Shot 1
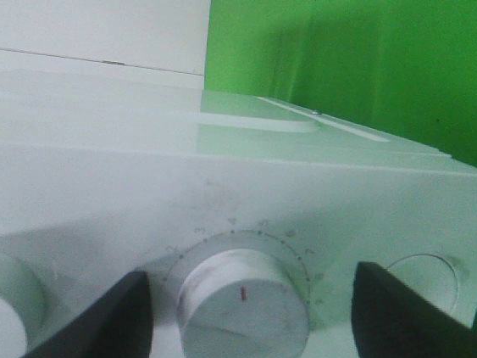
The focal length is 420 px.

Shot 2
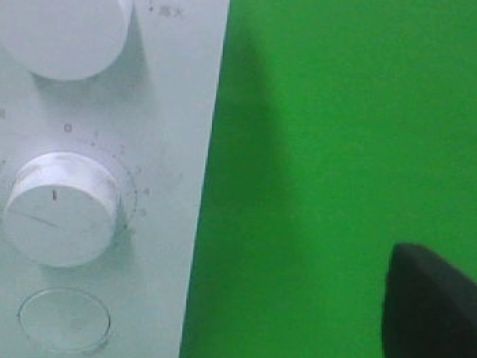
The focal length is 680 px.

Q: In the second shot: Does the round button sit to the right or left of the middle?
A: Left.
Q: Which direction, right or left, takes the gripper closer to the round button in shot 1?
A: Right.
